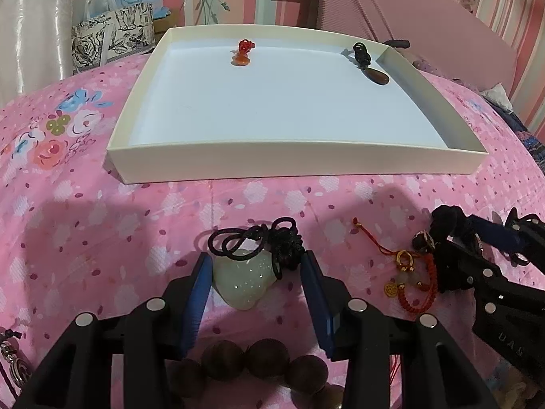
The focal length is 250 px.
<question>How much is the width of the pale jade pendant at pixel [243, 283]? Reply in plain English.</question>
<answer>About 3.1 centimetres.</answer>
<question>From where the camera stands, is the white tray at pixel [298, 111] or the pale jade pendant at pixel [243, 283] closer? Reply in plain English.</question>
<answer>The pale jade pendant is in front.</answer>
